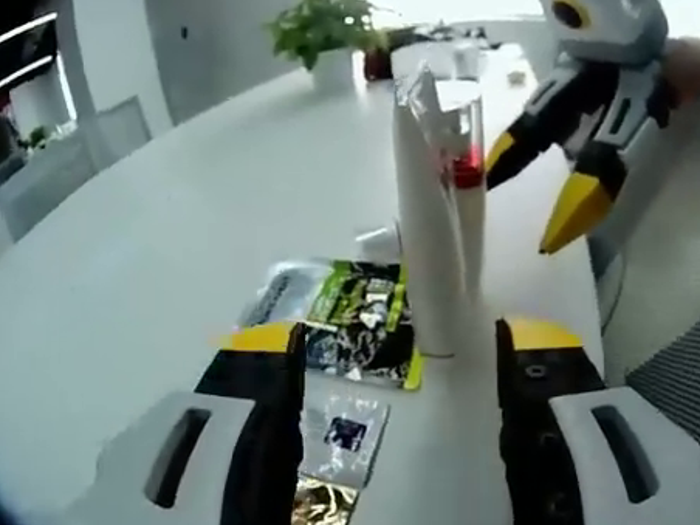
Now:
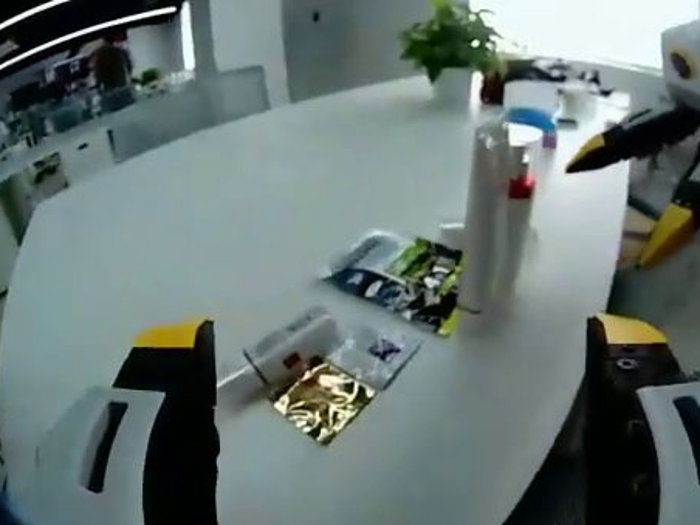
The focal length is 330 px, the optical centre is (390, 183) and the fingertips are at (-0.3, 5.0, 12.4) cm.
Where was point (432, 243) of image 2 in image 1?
[355, 264]
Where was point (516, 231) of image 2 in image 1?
[472, 233]
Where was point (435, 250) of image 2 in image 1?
[362, 271]
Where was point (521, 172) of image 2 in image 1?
[462, 147]
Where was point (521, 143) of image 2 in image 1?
[455, 105]
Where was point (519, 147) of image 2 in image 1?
[453, 112]
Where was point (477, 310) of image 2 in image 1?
[449, 354]
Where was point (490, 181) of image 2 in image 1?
[427, 165]
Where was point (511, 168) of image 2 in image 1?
[450, 141]
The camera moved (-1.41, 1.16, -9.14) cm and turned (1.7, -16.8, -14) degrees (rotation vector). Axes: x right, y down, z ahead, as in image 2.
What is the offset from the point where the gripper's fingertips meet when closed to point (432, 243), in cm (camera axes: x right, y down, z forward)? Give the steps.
Same point in image 1: (355, 264)
Lens distortion: small
Without the rotation = (355, 264) rotated by (-1.7, 16.8, 14) degrees = (432, 276)
Shift in y = 276 − 243 = 33 px
Pixels from centre = 276 − 183 = 93 px
Depth = (focal length × move down − pixels from centre × move ahead) / shift = (330 × 1.16 − 93 × (-9.14)) / 33 = (382.8 − (-850.02)) / 33 = 1232.82 / 33 = 37.4 cm
Right of the camera = (x − centre x) × depth / focal length = (432 − 390) × 37.4 / 330 = 4.8 cm
Down from the camera = (y − centre y) × depth / focal length = (243 − 183) × 37.4 / 330 = 6.8 cm
From the fingertips = (right, down, depth) − fingertips = (4.8, 6.8, 37.4) − (-0.3, 5.0, 12.4) = (5.1, 1.8, 25.0) cm
Between the fingers? no
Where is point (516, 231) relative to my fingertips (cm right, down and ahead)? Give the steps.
Same point in image 1: (472, 233)
Lens distortion: small
Without the rotation = (472, 233) rotated by (-1.7, 16.8, 14) degrees = (567, 283)
Shift in y = 283 − 231 = 52 px
Pixels from centre = 283 − 183 = 100 px
Depth = (focal length × move down − pixels from centre × move ahead) / shift = (330 × 1.16 − 100 × (-9.14)) / 52 = (382.8 − (-914)) / 52 = 1296.8 / 52 = 24.9 cm
Right of the camera ≈ 10.1 cm
Down from the camera ≈ 3.8 cm
From the fingertips = (right, down, depth) − fingertips = (10.1, 3.8, 24.9) − (-0.3, 5.0, 12.4) = (10.4, -1.2, 12.5) cm
Between the fingers? no
